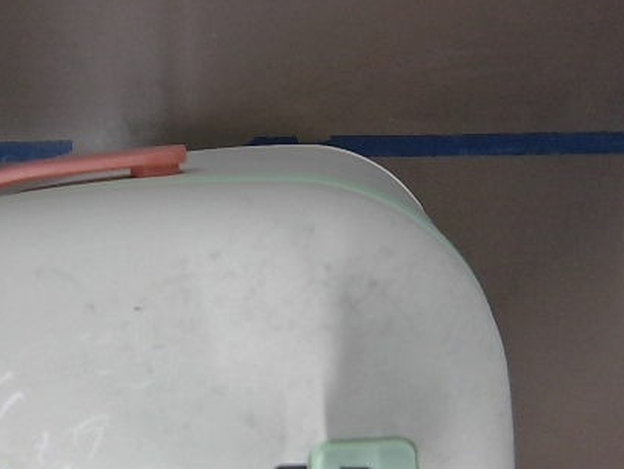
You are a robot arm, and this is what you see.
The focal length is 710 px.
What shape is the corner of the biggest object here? Smoothly rounded
How far would I have to move to get from the spot seen at 159,392 to point 329,237 in a straight line (mm)? Reply in plain English. ~56 millimeters
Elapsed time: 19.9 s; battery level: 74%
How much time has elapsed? 19.9 s
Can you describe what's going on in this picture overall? A large white object with pale green trim fills much of the view, with part of a reddish-pink handle at the left and a pale green piece at the bottom edge. It sits against a plain brownish surface marked with a broken line of dark blue, which looks like tape.
Need to know if point 219,417 is further from the camera than point 62,185. nope
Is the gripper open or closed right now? I can't tell, because no gripper jaws are clearly visible in this photo.
distance camera point 228,245
In mm, please. Reply in plain English. Roughly 166 millimeters.
Does the gap between the lens and the spot seen at 159,392 exceed 340 millimeters? nope
